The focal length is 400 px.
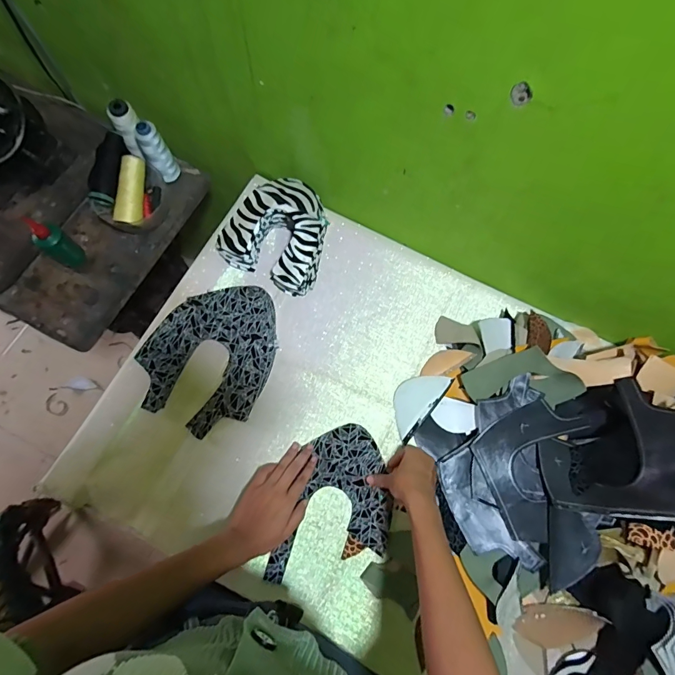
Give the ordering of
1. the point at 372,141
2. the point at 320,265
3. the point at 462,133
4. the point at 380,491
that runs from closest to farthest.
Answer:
1. the point at 462,133
2. the point at 372,141
3. the point at 380,491
4. the point at 320,265

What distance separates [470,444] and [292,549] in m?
0.302

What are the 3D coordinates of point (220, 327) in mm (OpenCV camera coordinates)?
(-186, -16, 633)

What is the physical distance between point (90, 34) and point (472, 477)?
0.907 m

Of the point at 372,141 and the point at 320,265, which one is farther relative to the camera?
the point at 320,265

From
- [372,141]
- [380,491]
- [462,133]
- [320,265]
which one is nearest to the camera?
[462,133]

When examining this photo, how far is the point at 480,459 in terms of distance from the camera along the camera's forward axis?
0.588m

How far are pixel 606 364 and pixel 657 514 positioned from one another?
0.650 feet

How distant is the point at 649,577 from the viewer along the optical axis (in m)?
0.548

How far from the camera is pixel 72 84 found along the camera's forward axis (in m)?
0.747

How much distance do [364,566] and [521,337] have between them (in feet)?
1.371

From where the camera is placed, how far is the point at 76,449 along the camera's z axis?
0.594 meters

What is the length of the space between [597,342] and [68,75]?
1.048 meters

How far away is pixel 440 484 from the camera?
59.9cm

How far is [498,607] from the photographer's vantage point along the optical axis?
536mm

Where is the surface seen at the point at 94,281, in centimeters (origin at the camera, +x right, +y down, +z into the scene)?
(-42.1, -9.7, 69.2)

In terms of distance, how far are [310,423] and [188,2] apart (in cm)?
57.9

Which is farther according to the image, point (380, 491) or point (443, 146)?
point (380, 491)

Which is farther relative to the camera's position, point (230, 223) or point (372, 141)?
point (230, 223)

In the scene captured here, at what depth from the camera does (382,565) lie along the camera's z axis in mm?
573

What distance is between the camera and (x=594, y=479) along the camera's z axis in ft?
1.796

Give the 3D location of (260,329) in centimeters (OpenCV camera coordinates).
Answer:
(-12.3, -1.2, 63.3)

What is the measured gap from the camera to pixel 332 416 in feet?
2.068
